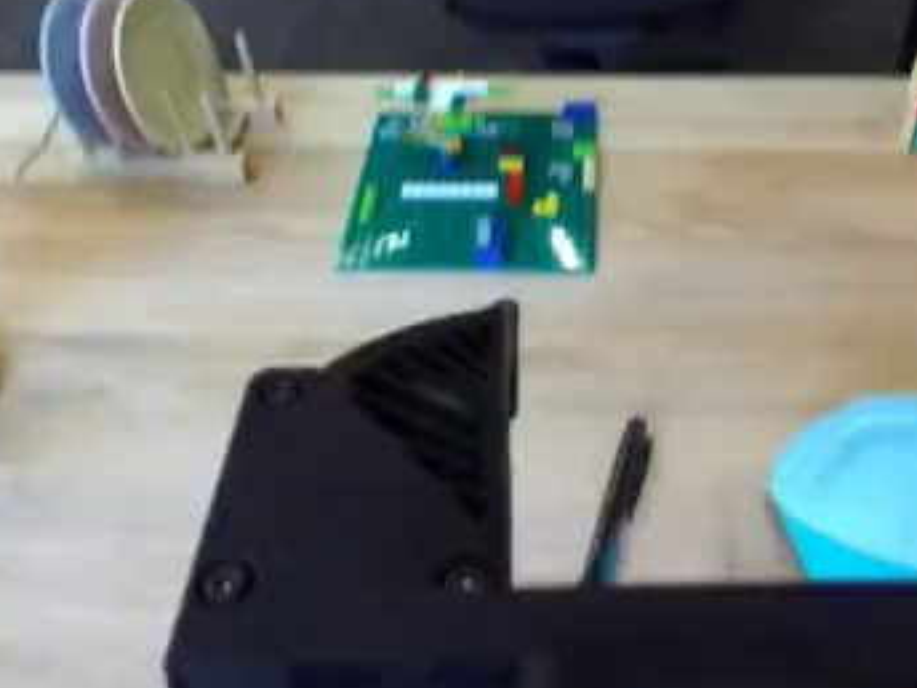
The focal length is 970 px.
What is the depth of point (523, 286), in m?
0.589
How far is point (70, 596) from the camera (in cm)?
45.8
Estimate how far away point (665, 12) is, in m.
1.617
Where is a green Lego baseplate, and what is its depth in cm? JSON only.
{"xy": [433, 212], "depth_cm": 63.3}
